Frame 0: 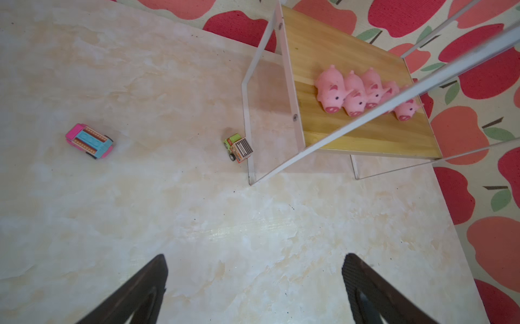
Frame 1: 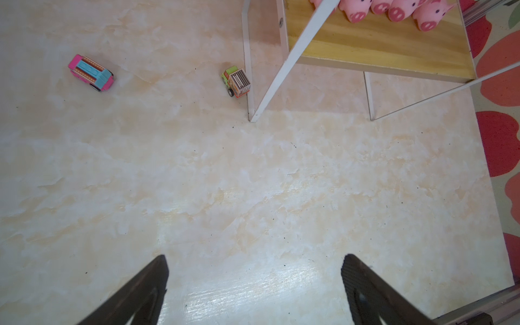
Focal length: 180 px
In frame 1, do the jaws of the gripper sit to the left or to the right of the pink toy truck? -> right
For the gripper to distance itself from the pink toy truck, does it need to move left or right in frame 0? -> right
